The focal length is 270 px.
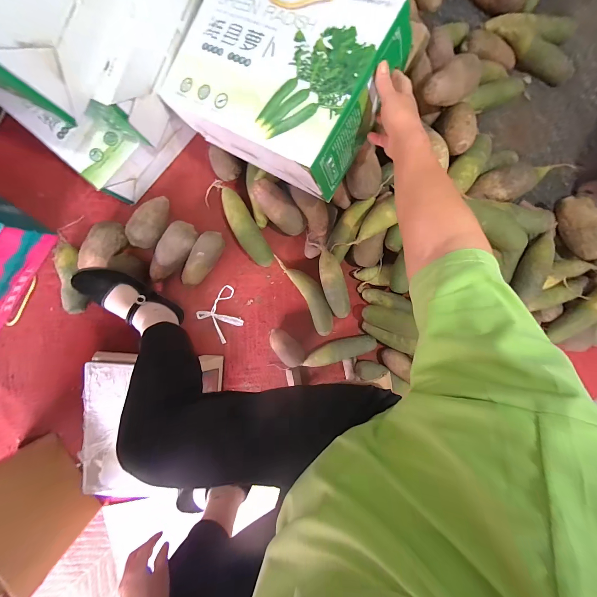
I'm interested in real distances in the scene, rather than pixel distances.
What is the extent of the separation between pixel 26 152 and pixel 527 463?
1149 mm

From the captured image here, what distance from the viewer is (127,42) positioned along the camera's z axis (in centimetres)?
41.0

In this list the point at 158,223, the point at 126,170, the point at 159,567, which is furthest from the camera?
the point at 158,223

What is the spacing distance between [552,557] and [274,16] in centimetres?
67.7

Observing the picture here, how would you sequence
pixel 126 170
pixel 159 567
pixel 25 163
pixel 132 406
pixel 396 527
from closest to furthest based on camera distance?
pixel 396 527, pixel 132 406, pixel 159 567, pixel 126 170, pixel 25 163

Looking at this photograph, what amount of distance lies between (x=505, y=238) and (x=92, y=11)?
2.488 ft

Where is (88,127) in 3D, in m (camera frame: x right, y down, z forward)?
(-0.436, -0.355, 0.553)

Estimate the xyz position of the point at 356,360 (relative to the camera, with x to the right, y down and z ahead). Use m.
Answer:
(0.159, 0.171, 0.731)

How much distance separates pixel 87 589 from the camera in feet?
2.636

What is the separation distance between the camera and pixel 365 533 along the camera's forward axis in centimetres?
19.2

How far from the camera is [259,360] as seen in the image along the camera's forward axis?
752 mm

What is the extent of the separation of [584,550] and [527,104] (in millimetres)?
975

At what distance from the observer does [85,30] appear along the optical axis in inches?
14.07

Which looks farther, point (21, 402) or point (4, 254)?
point (21, 402)

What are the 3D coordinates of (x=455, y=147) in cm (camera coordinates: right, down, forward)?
(30.4, -29.1, 51.3)

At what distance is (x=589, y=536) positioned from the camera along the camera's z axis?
0.409 feet

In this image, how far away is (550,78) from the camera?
0.682 metres

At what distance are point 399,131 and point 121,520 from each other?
3.847ft

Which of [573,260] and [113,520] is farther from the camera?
[113,520]

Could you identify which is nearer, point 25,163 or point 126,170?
point 126,170

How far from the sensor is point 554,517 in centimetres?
13.2

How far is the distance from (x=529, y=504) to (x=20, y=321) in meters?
1.045

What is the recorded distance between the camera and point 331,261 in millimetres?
637
